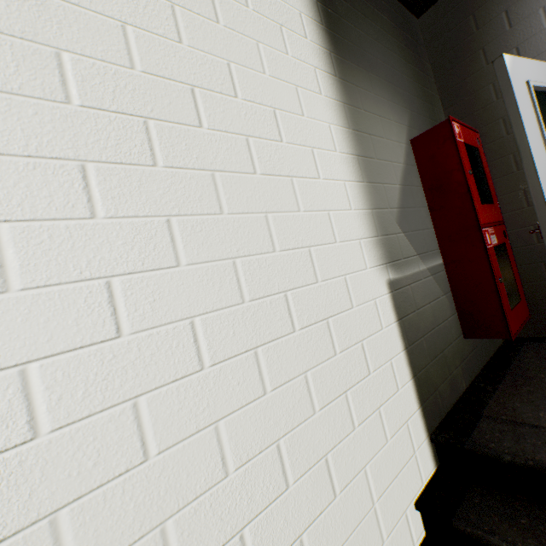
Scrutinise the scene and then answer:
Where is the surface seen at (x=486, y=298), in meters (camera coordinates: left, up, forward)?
(-1.51, -0.18, 1.93)

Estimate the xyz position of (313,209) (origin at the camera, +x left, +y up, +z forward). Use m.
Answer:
(-0.19, 0.30, 1.31)

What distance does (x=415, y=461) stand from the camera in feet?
4.69

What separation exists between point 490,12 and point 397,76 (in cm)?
113

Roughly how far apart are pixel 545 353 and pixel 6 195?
10.8 feet

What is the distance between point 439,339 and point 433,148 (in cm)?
139

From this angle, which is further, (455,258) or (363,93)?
(455,258)

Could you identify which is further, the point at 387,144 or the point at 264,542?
the point at 387,144

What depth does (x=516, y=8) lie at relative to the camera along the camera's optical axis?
227 cm

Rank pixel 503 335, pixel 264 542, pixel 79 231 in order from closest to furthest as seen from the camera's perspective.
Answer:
1. pixel 79 231
2. pixel 264 542
3. pixel 503 335

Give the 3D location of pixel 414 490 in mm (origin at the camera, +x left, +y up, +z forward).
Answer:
(-714, -1102, 1380)

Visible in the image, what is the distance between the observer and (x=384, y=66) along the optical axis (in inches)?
83.0

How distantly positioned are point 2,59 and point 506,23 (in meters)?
3.52

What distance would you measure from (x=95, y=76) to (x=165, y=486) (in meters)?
1.20

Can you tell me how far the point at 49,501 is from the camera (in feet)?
1.98

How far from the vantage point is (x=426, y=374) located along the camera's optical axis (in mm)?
1654

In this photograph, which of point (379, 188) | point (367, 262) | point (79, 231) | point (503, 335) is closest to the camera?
point (79, 231)

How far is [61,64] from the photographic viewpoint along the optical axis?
0.77 metres

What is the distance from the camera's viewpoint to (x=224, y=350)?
0.91 meters

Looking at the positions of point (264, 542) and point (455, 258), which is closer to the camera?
point (264, 542)

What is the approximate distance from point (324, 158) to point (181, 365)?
1.21 metres

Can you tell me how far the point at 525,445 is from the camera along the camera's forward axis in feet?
4.33

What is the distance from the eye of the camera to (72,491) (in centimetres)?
63
